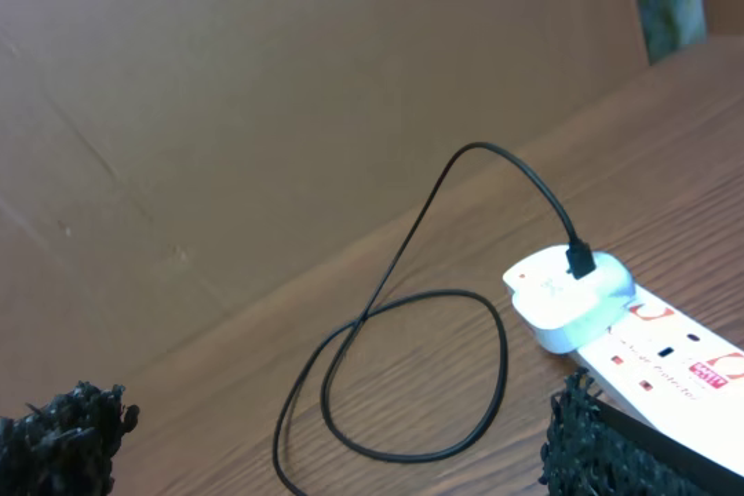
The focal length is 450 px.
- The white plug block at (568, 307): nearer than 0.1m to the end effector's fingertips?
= nope
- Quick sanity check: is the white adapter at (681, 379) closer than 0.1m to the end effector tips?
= nope
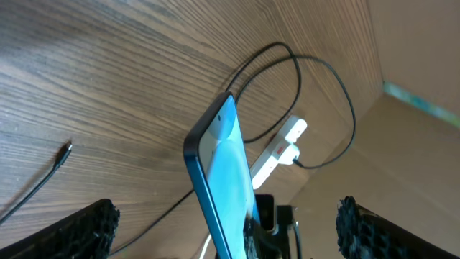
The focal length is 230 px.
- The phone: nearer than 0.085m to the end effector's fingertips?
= yep
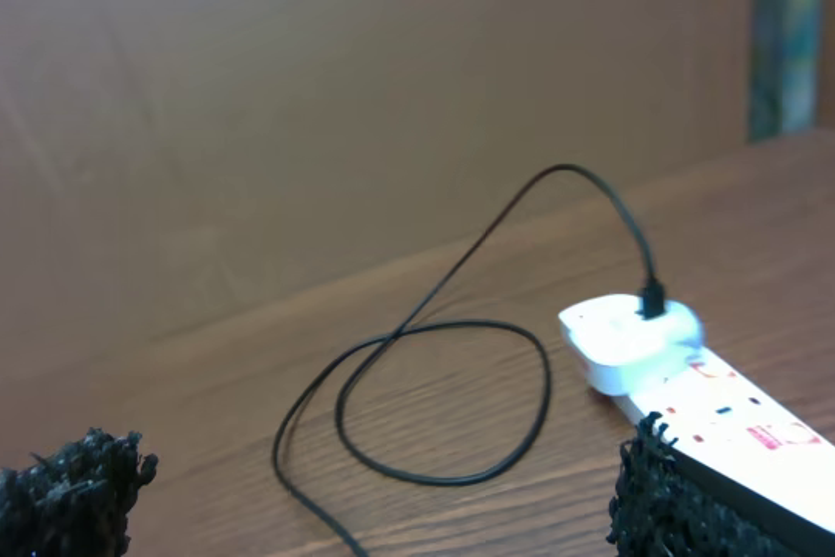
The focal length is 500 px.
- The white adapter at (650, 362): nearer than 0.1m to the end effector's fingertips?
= nope
